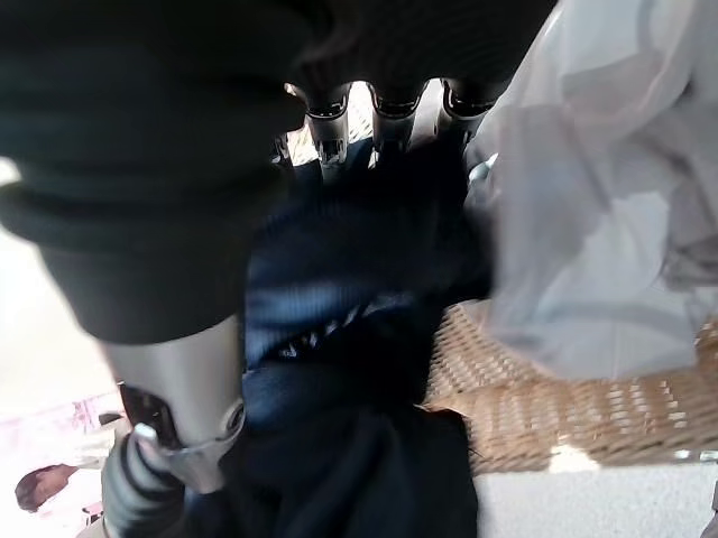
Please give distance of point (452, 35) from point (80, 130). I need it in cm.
7.4 centimeters
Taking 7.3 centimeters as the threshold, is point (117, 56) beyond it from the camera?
no
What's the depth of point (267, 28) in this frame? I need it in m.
0.048 meters
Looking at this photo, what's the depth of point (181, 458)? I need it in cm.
9.7 centimeters
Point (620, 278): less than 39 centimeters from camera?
yes
